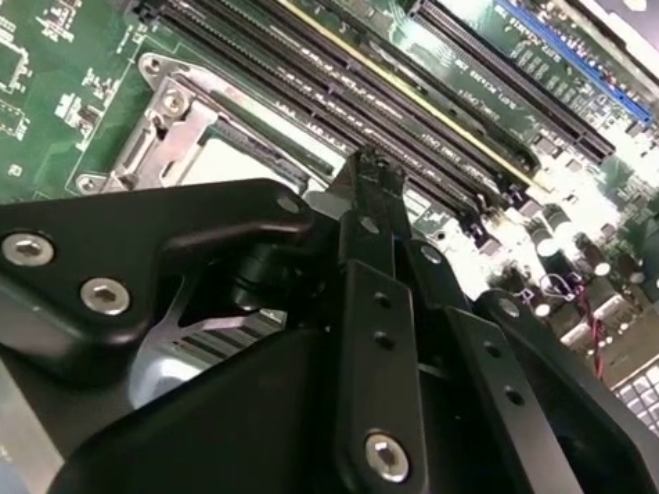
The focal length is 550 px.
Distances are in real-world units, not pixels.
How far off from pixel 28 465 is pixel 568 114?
0.590 ft

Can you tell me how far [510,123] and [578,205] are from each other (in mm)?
47

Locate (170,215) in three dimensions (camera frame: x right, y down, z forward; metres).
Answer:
(-0.027, -0.006, 0.094)

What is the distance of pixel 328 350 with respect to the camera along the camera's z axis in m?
0.085

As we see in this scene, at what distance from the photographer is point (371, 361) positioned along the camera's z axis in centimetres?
7.9

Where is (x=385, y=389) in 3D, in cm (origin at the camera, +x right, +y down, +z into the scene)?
(0.8, 1.9, 7.6)

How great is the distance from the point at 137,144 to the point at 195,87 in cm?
3.0

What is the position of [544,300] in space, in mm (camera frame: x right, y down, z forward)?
(89, 22, 229)

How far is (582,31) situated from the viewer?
0.129m

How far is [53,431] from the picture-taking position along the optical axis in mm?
66

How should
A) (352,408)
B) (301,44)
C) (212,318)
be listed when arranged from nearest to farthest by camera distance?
(352,408), (212,318), (301,44)

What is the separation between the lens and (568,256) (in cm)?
22.6

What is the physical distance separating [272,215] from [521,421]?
0.188ft

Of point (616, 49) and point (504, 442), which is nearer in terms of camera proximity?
point (504, 442)

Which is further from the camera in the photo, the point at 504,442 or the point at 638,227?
the point at 638,227

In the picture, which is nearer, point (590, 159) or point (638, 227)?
point (590, 159)

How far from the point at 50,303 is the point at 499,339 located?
0.072m

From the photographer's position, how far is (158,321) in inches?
3.78

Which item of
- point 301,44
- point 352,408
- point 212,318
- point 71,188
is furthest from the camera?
point 71,188

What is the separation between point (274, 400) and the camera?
0.249 ft

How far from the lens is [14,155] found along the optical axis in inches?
7.95

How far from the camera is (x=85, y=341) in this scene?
0.222 ft

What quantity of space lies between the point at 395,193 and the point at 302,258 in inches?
1.98
